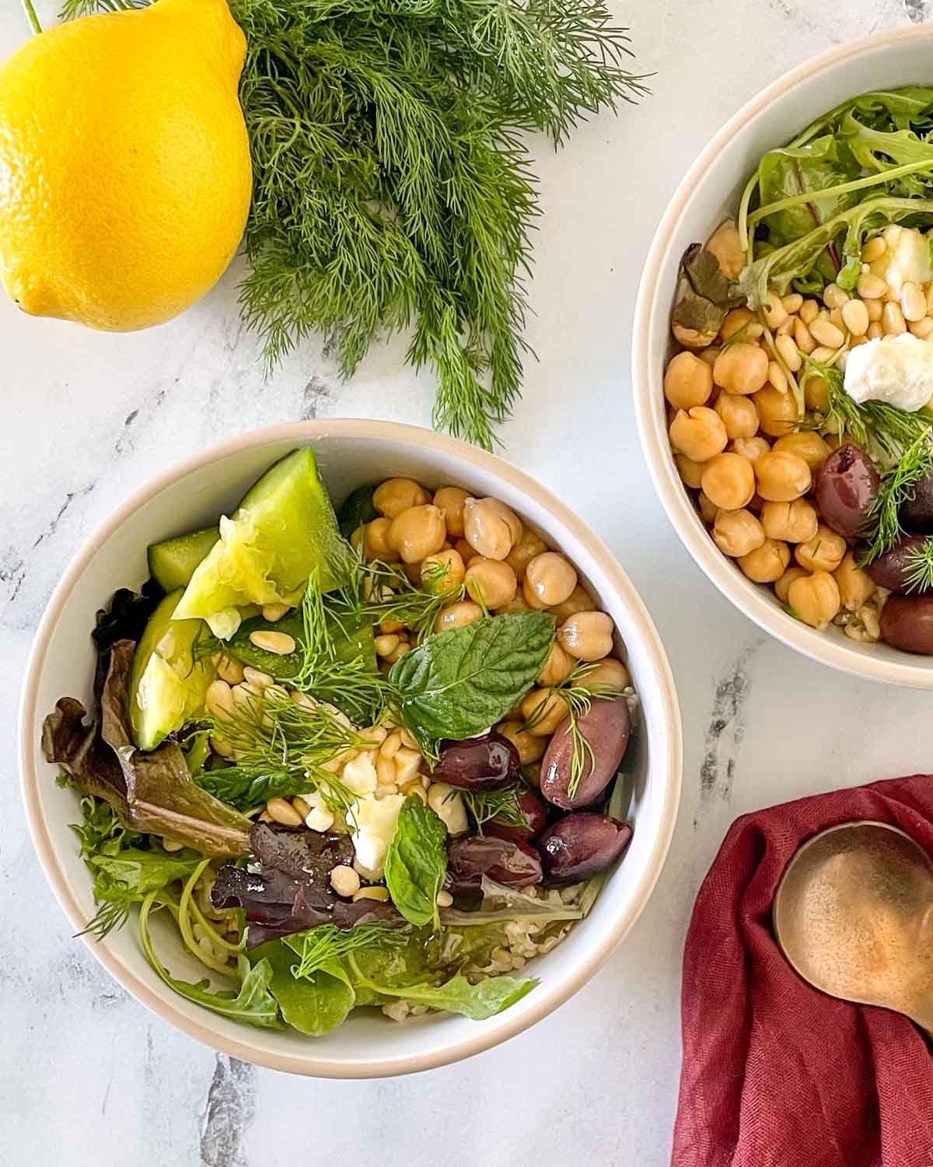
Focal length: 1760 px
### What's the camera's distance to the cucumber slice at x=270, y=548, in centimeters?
Its depth is about 42.0 centimeters.

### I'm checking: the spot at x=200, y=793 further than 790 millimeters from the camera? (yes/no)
no

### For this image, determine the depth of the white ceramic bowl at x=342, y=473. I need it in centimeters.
The camera is 44.5 centimeters from the white ceramic bowl at x=342, y=473.

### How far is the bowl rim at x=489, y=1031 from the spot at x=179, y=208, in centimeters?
It's about 20.7 centimeters.

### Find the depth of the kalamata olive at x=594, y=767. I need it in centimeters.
Maybe 42.9 centimeters.

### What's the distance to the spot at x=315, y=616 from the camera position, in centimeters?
Close to 42.4 centimeters.

